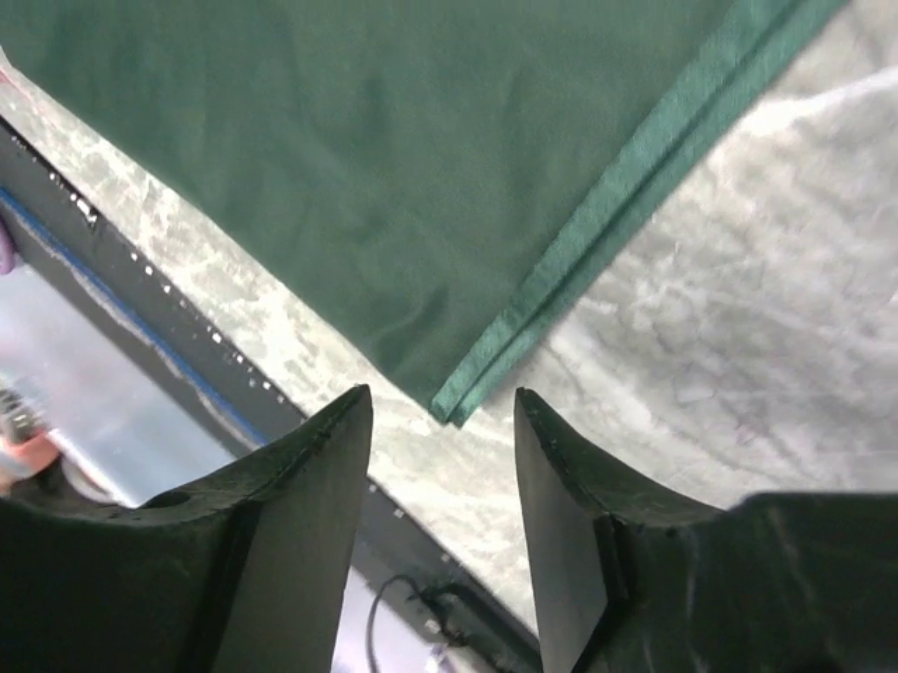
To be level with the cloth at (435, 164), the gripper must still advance 0.061 meters.
